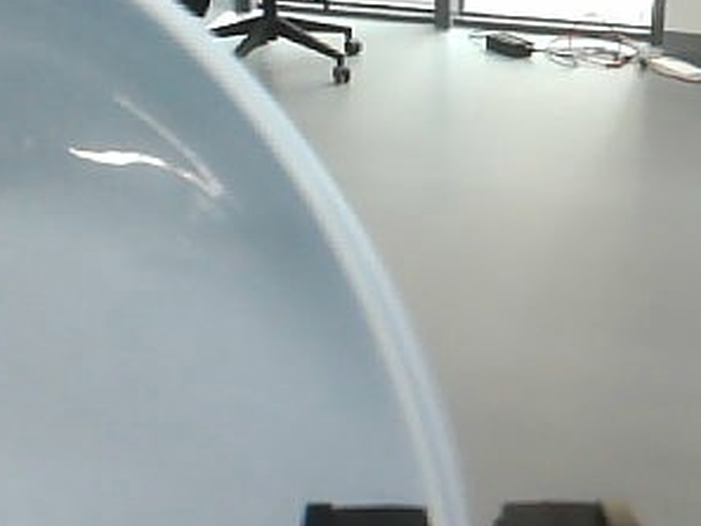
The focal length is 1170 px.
How far away from the viewer does the glossy white plate at pixel (x=10, y=454) sit? Answer in a sentence.
The depth of the glossy white plate at pixel (x=10, y=454) is 159 millimeters.
The spot at (x=402, y=397) vs the spot at (x=603, y=114): is the first one nearer the camera? (yes/no)
Yes
How far away does the spot at (x=138, y=484) sit from the point where this was shot? Answer in a sentence.
The distance from the camera to the spot at (x=138, y=484) is 152 millimeters.
The glossy white plate at pixel (x=10, y=454) from the spot at (x=402, y=397), distance? Answer in a sentence.
The direct distance between the glossy white plate at pixel (x=10, y=454) and the spot at (x=402, y=397) works out to 63 millimeters.
